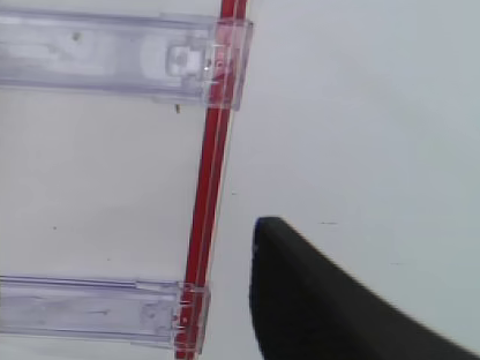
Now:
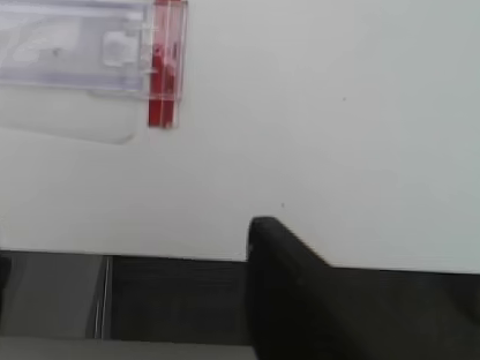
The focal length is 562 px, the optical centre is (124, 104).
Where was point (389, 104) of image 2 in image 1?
hidden
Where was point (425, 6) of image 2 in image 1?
[398, 289]
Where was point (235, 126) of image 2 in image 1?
[244, 359]
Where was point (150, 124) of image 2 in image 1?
[178, 357]
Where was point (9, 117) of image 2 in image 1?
[70, 351]
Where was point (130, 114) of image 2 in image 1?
[163, 351]
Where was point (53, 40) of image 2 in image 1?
[105, 306]
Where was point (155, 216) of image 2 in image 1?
out of view
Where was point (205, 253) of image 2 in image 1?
out of view
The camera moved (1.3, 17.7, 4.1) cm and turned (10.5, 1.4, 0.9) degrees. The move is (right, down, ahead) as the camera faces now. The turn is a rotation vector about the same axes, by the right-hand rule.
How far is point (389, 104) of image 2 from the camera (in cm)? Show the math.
In image 1: hidden, so can't triangulate
Estimated depth ≈ 22.9 cm
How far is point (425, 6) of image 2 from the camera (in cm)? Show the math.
In image 1: (398, 289)
Lens distortion: small
With the camera's turn undone = (398, 289) rotated by (-10.5, -1.4, -0.9) degrees = (407, 404)
Disparity in y = 404 - 6 = 398 px
Pixels from centre = 404 - 104 = 300 px
Depth = (focal length · move down - pixels from centre · move ahead) / disparity = (562 · 17.7 - 300 · 4.1) / 398 = (9947.4 - 1230) / 398 = 8717.4 / 398 = 21.9 cm
